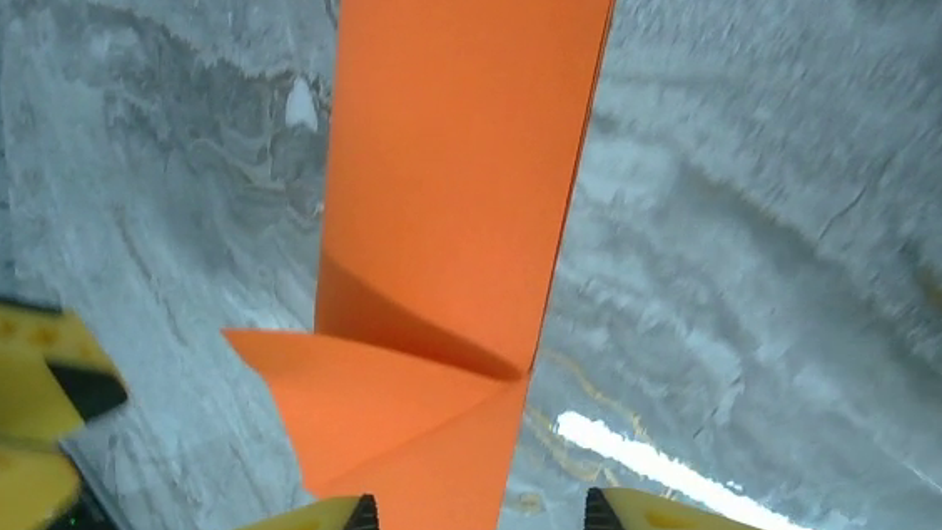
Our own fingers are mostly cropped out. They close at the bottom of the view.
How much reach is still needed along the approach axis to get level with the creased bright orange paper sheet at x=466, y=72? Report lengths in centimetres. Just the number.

10.7

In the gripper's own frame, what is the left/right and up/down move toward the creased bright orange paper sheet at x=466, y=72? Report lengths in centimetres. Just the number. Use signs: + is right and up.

[-0.3, 4.7]

